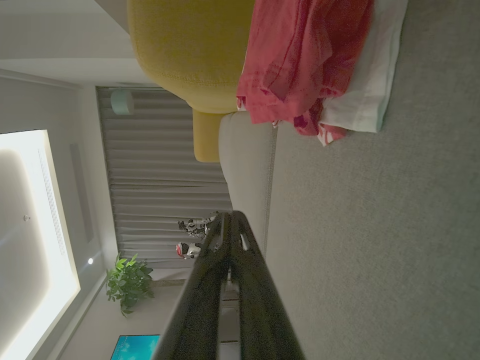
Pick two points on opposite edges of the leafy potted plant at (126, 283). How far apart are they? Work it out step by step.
Actual span: about 68.4 cm
Opposite edges: (108, 298), (147, 267)
Span in pixels = sqrt((147 - 108)^2 + (298 - 267)^2) = 50 px
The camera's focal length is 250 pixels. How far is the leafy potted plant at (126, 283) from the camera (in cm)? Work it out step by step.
Distance from the camera = focal length * actual span / span in pixels = 250 * 68.4 / 50 = 342.0 cm
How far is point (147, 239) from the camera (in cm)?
425.0
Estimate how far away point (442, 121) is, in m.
0.125
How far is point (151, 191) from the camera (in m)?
3.997
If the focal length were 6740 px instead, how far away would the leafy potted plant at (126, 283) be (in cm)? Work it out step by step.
Distance from the camera = focal length * actual span / span in pixels = 6740 * 68.4 / 50 = 9220.3 cm
